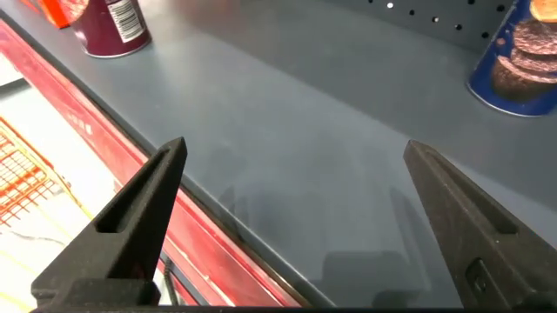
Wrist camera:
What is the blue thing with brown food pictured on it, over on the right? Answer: It looks like a blue can or canister of a packaged food product.
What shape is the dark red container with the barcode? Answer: Round, like a cylinder
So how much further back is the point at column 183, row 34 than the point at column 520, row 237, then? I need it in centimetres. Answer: 28.0 cm.
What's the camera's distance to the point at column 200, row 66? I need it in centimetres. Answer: 30.6 cm.
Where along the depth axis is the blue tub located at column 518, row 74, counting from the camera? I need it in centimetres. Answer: 24.0 cm.
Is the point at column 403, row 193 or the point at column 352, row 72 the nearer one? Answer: The point at column 403, row 193.
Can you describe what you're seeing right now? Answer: I see a mostly empty grey shelf with a red front edge, a dark red container at the upper left, a blue one at the upper right, and my two dark gripper fingers in front.
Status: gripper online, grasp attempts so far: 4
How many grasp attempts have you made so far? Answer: I have made 4 grasp attempts so far.
